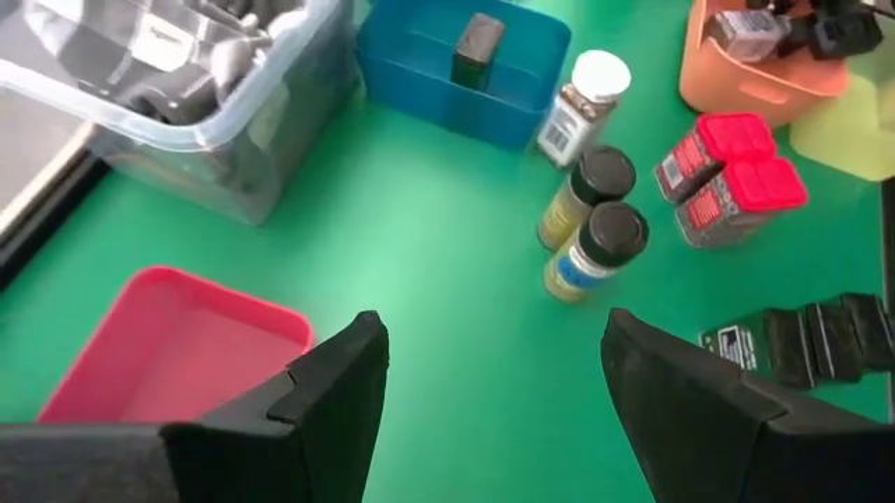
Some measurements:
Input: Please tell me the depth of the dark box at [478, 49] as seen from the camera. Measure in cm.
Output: ~38.8 centimeters
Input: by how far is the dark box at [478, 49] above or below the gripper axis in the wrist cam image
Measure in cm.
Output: up 9.0 centimeters
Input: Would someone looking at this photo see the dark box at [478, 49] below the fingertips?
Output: no
